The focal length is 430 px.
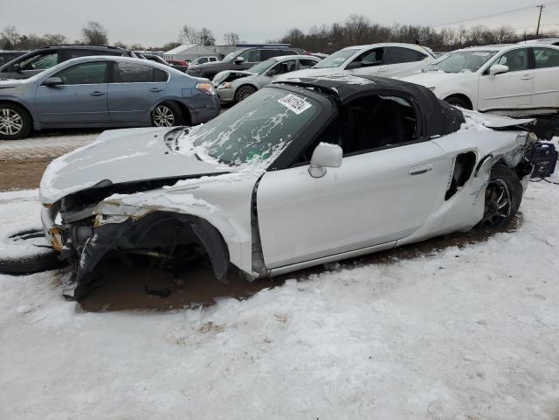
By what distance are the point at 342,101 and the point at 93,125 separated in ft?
20.6

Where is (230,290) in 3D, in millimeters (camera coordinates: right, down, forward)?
(-355, 576, 3119)

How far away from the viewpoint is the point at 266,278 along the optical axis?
10.6 feet

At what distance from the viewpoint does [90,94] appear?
25.6ft

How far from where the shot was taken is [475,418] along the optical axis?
2.06 meters

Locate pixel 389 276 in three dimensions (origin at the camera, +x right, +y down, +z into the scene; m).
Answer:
(0.83, 0.50, 3.26)

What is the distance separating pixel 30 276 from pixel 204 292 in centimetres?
135

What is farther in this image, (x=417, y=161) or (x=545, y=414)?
(x=417, y=161)

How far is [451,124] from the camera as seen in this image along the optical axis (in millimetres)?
3568

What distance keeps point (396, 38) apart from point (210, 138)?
234 feet

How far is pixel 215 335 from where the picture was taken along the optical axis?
2635 millimetres

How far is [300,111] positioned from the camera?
320 centimetres

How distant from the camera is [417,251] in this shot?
368 centimetres

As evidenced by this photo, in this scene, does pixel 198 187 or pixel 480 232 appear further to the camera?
pixel 480 232

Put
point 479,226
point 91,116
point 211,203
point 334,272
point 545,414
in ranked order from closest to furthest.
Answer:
point 545,414
point 211,203
point 334,272
point 479,226
point 91,116

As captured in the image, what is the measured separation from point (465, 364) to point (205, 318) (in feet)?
5.14

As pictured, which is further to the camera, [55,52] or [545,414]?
[55,52]

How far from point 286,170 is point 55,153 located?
17.7 feet

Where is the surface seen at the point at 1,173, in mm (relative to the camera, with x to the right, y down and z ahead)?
(-3769, -491, 5867)

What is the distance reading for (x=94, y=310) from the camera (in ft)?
9.47

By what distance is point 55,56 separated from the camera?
9172mm

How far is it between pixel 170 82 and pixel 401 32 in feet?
250

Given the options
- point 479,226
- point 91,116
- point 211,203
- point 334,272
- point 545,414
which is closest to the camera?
point 545,414
